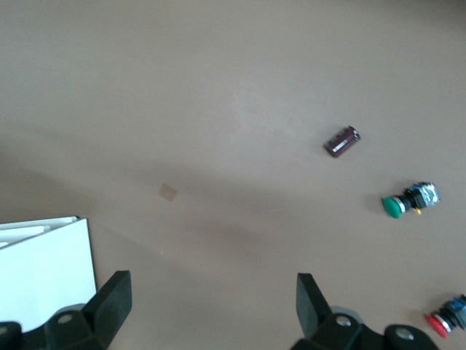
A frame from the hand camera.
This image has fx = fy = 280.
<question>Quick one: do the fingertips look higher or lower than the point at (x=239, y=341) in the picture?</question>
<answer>higher</answer>
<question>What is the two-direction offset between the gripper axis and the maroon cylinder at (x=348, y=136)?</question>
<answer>20.0 cm to the right / 8.9 cm up</answer>
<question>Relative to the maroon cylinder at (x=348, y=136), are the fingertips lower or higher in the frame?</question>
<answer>lower</answer>
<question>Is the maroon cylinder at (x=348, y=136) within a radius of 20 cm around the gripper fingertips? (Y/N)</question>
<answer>N</answer>
